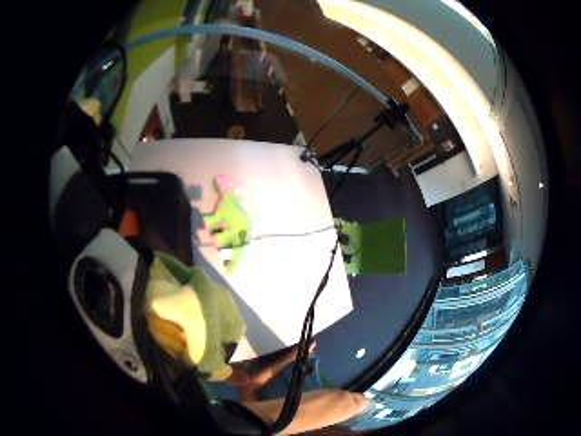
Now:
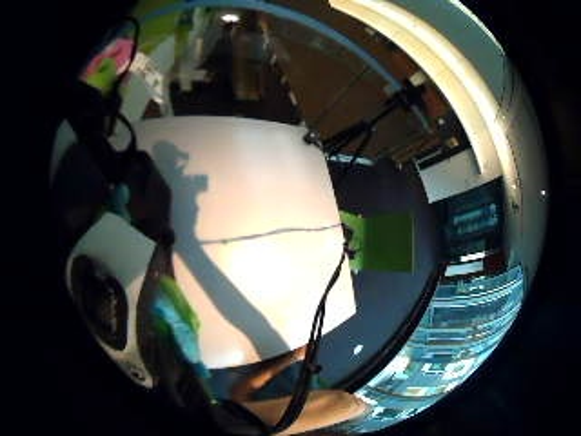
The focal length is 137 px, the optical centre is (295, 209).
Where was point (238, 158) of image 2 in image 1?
[252, 180]
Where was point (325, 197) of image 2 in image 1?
[322, 208]
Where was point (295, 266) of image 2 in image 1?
[299, 264]
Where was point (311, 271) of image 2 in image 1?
[312, 269]
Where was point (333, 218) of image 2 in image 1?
[329, 226]
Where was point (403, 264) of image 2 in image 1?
[396, 264]
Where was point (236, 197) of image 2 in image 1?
[253, 211]
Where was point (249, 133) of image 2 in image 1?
[259, 158]
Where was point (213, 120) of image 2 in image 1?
[229, 147]
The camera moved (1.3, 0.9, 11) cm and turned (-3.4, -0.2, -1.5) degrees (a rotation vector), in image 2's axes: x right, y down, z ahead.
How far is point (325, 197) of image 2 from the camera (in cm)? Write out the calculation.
Same point in image 1: (322, 208)
Lens distortion: small
Corrected for the turn = (322, 208) rotated by (3.4, 0.2, 1.5) degrees = (323, 201)
Disparity in y = 201 − 197 = 4 px, too small to triangulate
Estimated depth ≈ 48.5 cm
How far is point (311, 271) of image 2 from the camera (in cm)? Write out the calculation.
Same point in image 1: (312, 269)
Lens distortion: small
Corrected for the turn = (312, 269) rotated by (3.4, 0.2, 1.5) degrees = (311, 260)
Disparity in y = 260 − 271 = -11 px
Pixels from centre = 260 − 209 = 51 px
Depth = (focal length × move down − pixels from centre × move ahead) / disparity = (137 × 0.9 − 51 × 11) / (-11) = (123.3 − 561) / (-11) = -437.7 / (-11) = 39.8 cm
